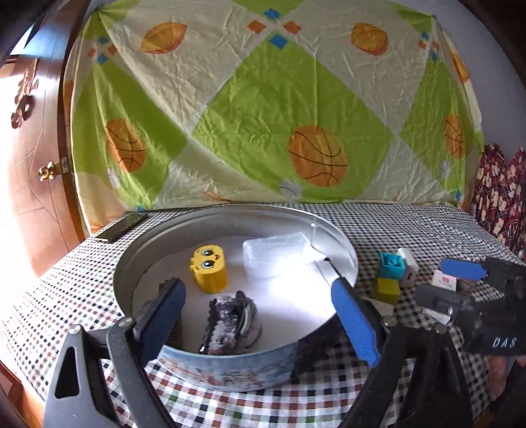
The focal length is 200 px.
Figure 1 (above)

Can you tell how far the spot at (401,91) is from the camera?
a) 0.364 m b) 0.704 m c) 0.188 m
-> a) 0.364 m
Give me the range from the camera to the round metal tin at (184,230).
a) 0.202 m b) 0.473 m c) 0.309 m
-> c) 0.309 m
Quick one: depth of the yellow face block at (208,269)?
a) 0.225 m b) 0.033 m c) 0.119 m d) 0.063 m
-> a) 0.225 m
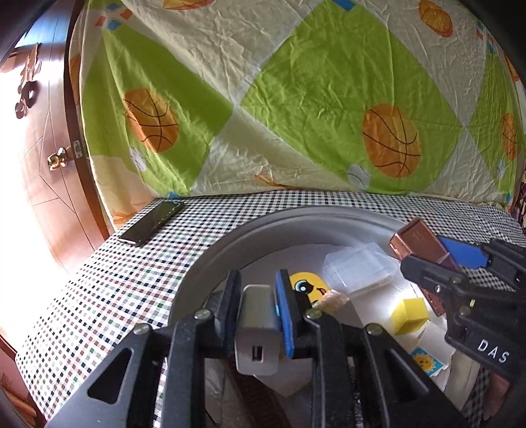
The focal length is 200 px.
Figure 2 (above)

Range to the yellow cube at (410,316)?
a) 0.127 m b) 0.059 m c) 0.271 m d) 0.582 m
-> a) 0.127 m
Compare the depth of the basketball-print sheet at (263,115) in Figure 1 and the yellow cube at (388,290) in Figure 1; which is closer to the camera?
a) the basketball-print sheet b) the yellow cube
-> b) the yellow cube
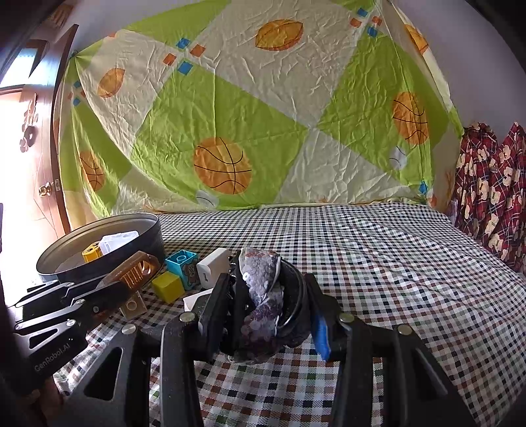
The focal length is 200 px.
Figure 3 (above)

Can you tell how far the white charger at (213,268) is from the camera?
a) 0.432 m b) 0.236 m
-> b) 0.236 m
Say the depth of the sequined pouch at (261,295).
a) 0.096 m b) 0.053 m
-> a) 0.096 m
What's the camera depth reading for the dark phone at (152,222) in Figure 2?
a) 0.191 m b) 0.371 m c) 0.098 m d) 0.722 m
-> b) 0.371 m
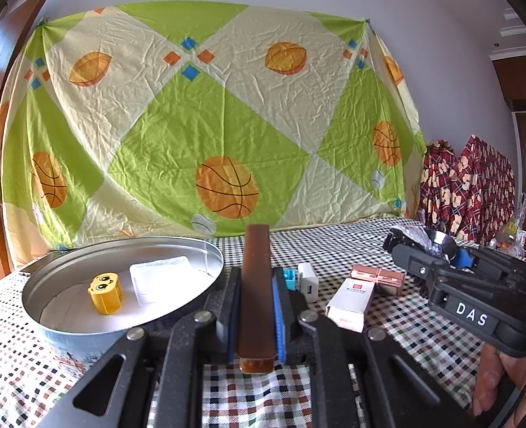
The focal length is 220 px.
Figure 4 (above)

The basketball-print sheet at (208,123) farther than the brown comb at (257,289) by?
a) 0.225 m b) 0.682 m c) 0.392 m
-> c) 0.392 m
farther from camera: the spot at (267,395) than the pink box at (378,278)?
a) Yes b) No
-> b) No
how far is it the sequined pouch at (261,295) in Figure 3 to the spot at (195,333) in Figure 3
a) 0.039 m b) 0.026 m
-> a) 0.039 m
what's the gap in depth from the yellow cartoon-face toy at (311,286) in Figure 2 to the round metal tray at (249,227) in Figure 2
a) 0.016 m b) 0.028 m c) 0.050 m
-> c) 0.050 m
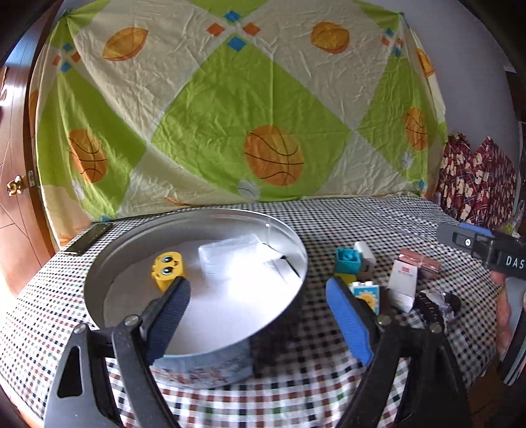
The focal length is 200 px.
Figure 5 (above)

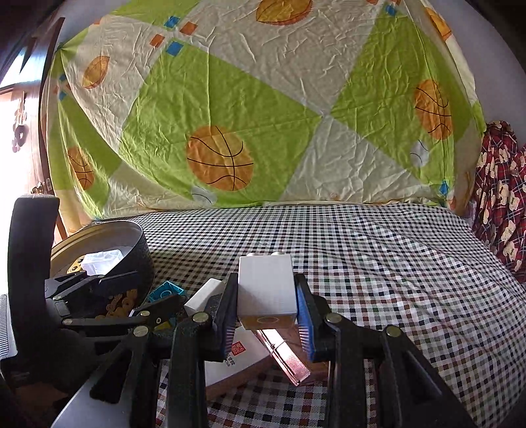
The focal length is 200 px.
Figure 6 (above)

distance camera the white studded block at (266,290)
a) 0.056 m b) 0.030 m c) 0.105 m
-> c) 0.105 m
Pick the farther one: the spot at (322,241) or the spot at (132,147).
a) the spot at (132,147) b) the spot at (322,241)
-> a) the spot at (132,147)
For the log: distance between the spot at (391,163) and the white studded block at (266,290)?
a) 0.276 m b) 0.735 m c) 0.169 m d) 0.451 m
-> d) 0.451 m
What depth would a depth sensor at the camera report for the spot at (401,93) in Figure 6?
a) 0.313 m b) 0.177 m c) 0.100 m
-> a) 0.313 m
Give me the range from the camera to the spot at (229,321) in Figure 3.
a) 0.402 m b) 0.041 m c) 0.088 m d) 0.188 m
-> c) 0.088 m
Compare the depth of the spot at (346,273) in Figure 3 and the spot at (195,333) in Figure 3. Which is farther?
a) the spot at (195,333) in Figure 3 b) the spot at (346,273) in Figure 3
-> b) the spot at (346,273) in Figure 3
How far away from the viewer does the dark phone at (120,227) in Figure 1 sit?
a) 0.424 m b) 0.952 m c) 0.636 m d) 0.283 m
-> a) 0.424 m
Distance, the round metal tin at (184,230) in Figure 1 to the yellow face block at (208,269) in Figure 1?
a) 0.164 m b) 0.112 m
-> b) 0.112 m
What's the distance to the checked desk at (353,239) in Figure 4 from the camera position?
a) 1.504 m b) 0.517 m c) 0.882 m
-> b) 0.517 m
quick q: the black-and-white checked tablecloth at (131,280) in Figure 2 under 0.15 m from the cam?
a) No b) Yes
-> a) No
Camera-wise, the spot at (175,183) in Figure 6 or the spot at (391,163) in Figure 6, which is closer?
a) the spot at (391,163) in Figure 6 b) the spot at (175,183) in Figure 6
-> a) the spot at (391,163) in Figure 6
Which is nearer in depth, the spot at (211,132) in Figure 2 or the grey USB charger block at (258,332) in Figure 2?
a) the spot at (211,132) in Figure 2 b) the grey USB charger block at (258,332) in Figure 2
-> b) the grey USB charger block at (258,332) in Figure 2
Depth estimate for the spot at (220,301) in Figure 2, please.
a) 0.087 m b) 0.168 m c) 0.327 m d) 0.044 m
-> a) 0.087 m
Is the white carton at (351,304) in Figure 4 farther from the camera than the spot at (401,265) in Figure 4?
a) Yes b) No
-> a) Yes
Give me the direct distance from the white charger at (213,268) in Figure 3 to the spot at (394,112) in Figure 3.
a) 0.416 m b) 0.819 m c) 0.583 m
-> c) 0.583 m
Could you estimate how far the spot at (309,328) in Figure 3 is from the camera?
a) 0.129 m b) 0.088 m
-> b) 0.088 m
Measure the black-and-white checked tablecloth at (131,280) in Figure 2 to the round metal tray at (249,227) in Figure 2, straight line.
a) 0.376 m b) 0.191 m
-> b) 0.191 m
